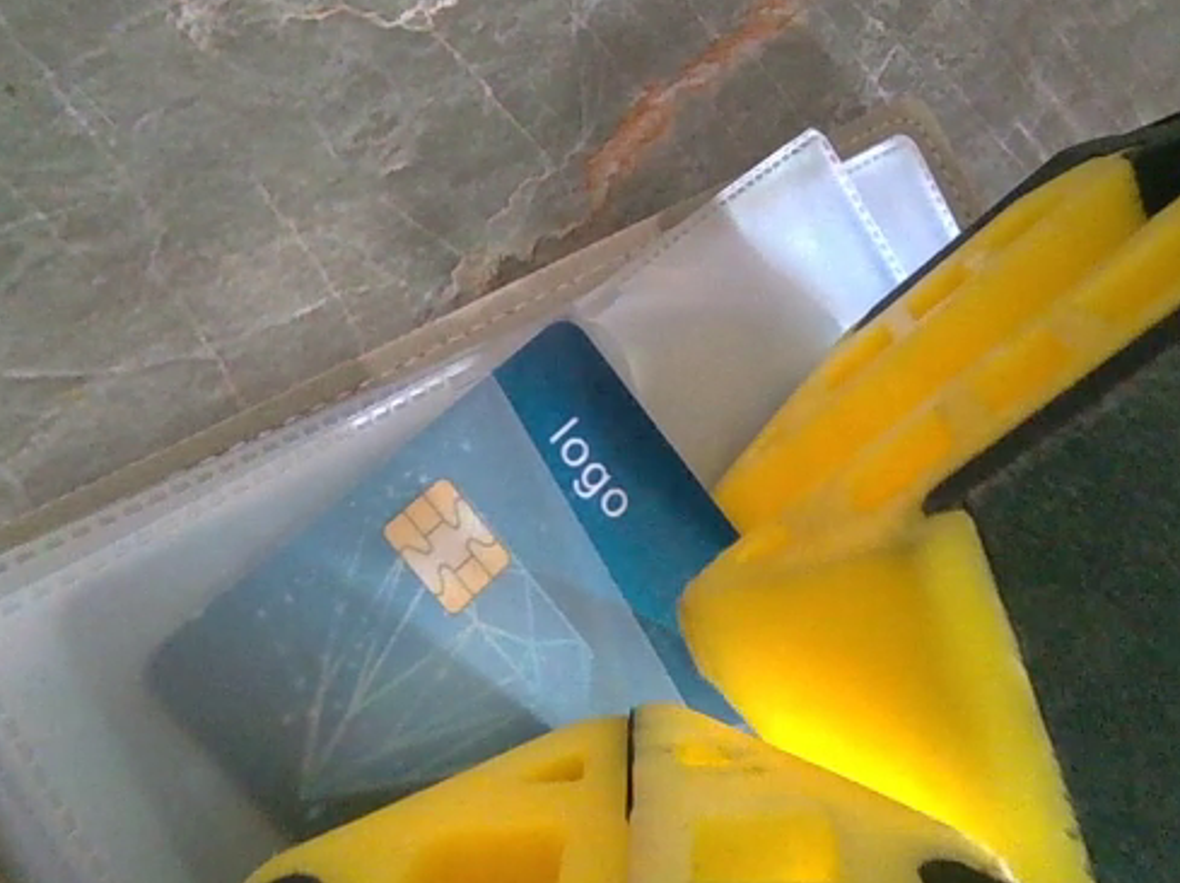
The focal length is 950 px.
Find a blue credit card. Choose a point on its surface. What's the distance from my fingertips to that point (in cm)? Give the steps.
Where the fingertips would meet: pixel (647, 758), depth ≈ 9.4 cm
Blue credit card: pixel (478, 604), depth ≈ 9.9 cm
Ahead = object depth − fingertip depth = 9.9 − 9.4 = 0.5 cm
Right of the fingertips ≈ -1.7 cm
Down from the fingertips ≈ -1.4 cm
Straight-line distance = √(ahead² + right² + down²) = √(0.5² + (-1.7)² + (-1.4)²) = 2.3 cm
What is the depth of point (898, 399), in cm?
10.4
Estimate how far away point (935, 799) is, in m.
0.074
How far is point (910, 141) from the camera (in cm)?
15.6
